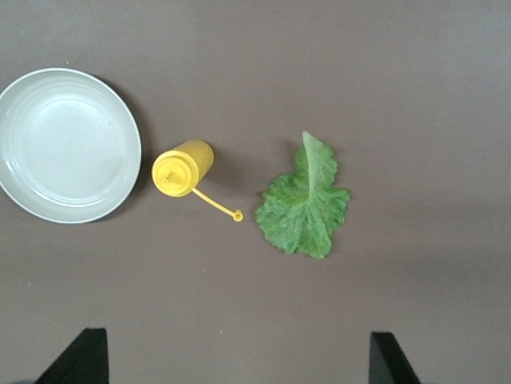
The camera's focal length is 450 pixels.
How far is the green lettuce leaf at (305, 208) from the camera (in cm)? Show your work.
Real size ≈ 13.8 cm
Edges: (280, 248), (336, 161)
Size in the image = √((336 − 280)² + (248 − 161)²) = 103 px
Distance from the camera = focal length × real size ÷ size in the image = 450 × 13.8 ÷ 103 = 60.3 cm
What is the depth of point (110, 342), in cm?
64.4
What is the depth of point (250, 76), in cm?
57.1
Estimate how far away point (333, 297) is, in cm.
62.8
